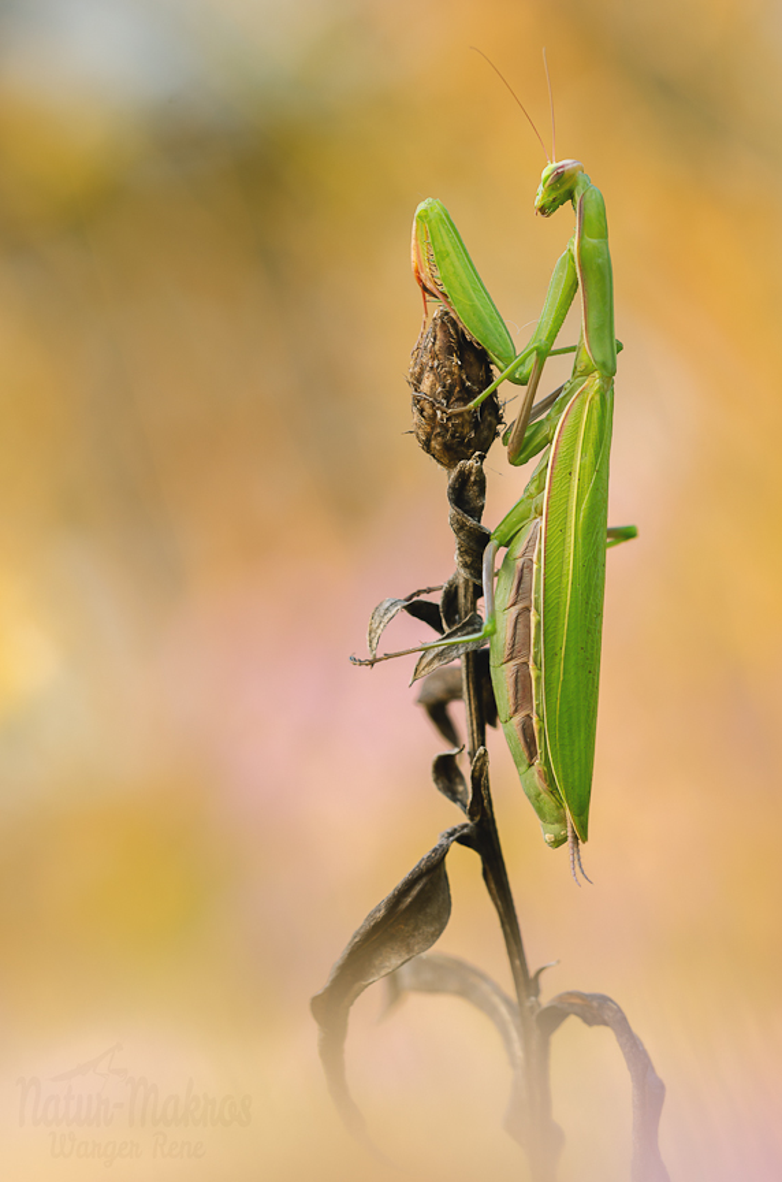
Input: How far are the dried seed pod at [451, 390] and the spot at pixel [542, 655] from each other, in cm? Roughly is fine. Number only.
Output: 3
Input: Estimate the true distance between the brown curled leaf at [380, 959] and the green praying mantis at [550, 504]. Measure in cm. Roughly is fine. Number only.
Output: 5
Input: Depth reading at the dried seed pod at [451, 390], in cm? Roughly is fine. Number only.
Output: 7
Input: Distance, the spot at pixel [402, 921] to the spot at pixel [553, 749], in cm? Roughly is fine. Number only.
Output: 2
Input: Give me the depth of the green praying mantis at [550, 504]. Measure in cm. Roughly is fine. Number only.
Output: 8
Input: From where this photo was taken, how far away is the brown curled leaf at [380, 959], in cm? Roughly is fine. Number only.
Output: 8
